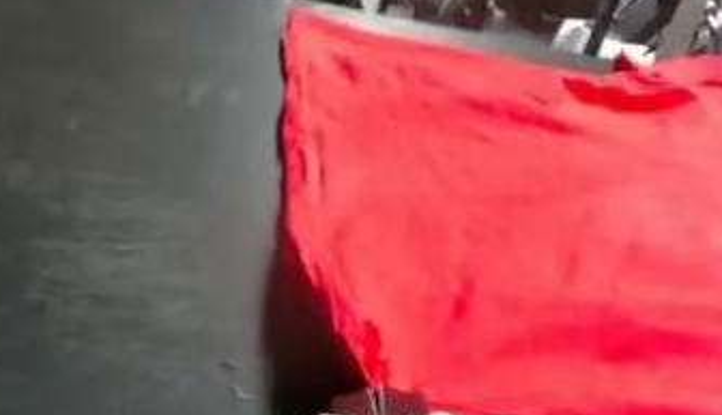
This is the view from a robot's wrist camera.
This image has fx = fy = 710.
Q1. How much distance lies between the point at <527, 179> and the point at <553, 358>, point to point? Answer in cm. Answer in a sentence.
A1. Measured point to point, the point at <527, 179> and the point at <553, 358> are 15.5 centimeters apart.

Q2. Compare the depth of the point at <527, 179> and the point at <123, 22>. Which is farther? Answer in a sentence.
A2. Depth comparison of the point at <527, 179> and the point at <123, 22>: the farther is the point at <123, 22>.

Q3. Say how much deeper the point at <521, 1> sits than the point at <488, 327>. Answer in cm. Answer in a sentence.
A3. The additional distance from the camera to the point at <521, 1>, beyond the point at <488, 327>, is 373.7 centimeters.

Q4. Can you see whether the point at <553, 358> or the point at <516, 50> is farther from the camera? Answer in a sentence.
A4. Comparing the point at <516, 50> and the point at <553, 358>, the more distant object is the point at <516, 50>.

